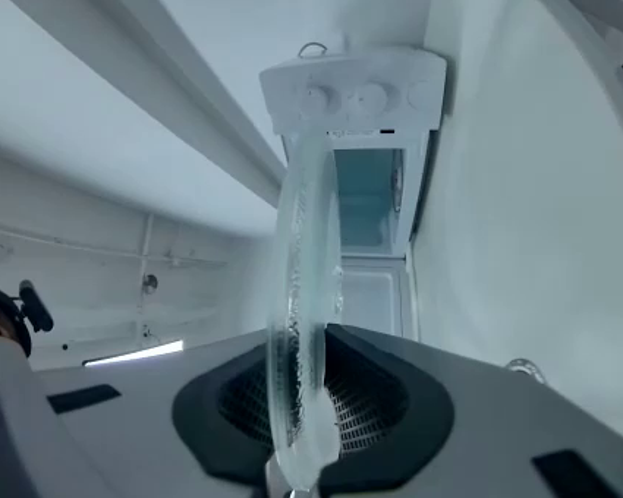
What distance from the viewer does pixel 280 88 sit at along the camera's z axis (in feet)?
0.806

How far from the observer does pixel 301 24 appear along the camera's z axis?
1.186 feet

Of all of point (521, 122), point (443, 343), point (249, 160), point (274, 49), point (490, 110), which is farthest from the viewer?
point (249, 160)

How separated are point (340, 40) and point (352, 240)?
523mm

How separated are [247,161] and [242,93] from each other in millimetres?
479

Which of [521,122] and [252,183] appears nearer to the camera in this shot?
[521,122]

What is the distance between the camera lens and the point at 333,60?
21.0 centimetres

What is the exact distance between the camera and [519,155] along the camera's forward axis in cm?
12.0

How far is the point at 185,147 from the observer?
69.6 cm

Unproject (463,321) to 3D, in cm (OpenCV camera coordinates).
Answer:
(18.1, 9.3, 23.2)

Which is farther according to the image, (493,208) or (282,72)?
(282,72)

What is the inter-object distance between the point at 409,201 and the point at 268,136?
0.748 metres

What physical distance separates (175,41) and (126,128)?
34.1 cm

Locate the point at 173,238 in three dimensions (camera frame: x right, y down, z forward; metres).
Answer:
(-1.742, -0.101, 2.575)

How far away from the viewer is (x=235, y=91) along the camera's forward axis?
1.998 ft

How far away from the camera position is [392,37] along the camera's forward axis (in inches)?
14.43

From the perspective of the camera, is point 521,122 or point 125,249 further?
point 125,249

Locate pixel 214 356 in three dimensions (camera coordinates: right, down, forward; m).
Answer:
(-0.037, 0.042, 0.080)

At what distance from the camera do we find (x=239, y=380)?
7.2 cm

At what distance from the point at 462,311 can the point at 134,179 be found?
157.7 cm

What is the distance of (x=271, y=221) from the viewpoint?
203.7 cm

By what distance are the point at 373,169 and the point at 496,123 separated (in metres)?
0.494

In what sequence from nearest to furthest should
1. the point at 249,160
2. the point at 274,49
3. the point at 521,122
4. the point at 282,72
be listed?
the point at 521,122
the point at 282,72
the point at 274,49
the point at 249,160
